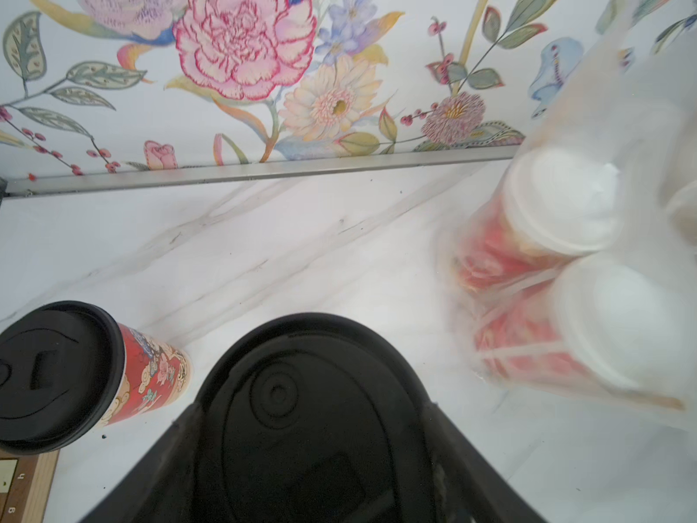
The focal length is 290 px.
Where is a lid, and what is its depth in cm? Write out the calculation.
Pixel: (49, 371)
Endpoints: (12, 324), (86, 430)
Size in the image = sqrt((86 - 12)**2 + (430 - 324)**2) = 129 px
Real size ~ 8.2 cm
Depth = focal length * real size / size in the image = 290 * 8.2 / 129 = 18.4 cm
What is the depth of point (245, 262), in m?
0.40
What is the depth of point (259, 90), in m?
0.38
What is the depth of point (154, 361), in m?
0.26
